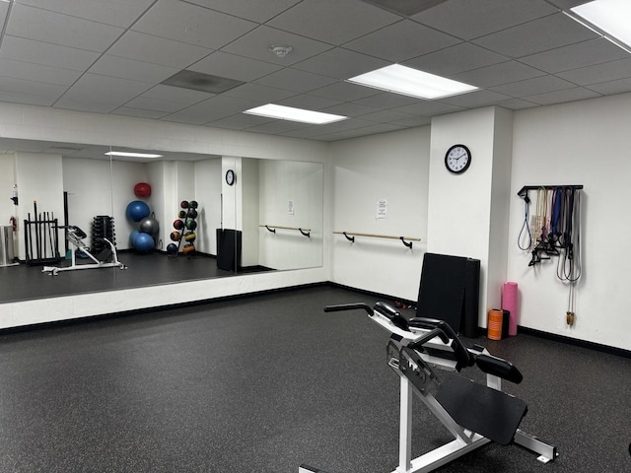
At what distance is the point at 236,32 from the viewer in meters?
2.57

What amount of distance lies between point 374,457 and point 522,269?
3.19 m

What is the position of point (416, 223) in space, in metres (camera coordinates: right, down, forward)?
(1.42, -0.19, 5.80)

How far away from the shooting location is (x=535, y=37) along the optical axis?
2637 mm

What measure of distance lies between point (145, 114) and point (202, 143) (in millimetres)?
943

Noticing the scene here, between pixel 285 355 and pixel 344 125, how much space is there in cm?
318

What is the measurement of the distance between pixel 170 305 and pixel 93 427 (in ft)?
9.83

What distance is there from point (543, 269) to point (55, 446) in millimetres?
4599

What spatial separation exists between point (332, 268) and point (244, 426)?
186 inches

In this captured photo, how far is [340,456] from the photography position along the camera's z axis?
238 cm

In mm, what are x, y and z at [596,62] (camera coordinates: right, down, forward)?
(2097, -1297, 3082)

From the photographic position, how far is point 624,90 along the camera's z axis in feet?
12.5

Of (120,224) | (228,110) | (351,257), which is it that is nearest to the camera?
(228,110)

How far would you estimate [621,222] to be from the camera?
13.0 ft

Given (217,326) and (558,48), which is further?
(217,326)

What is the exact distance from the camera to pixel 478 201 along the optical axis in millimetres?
4637

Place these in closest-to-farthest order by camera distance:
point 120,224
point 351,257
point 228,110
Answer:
1. point 228,110
2. point 120,224
3. point 351,257

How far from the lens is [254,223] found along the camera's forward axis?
270 inches

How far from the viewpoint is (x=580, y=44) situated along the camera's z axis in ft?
9.02

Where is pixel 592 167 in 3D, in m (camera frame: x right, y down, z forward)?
(2.76, -0.69, 4.13)

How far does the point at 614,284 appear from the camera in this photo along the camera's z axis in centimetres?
402

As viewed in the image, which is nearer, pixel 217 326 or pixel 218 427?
pixel 218 427

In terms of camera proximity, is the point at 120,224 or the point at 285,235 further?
the point at 285,235
